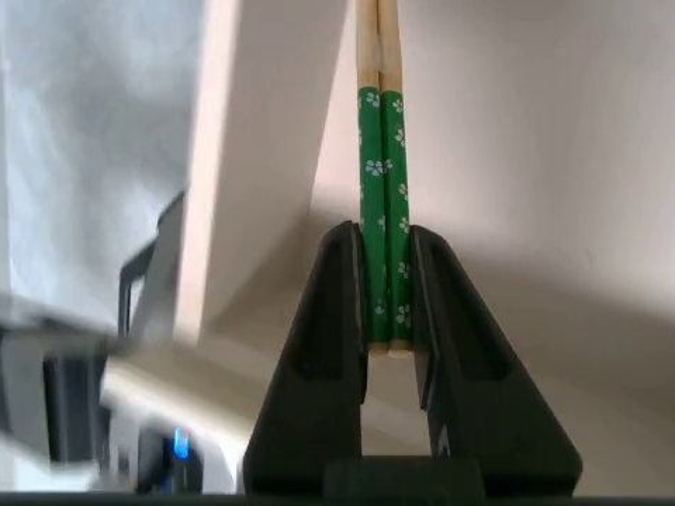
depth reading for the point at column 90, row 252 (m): 1.031
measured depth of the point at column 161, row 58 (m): 0.822
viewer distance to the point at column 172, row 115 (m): 0.844
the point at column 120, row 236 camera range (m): 0.978
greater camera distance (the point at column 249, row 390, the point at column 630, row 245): point at column 630, row 245
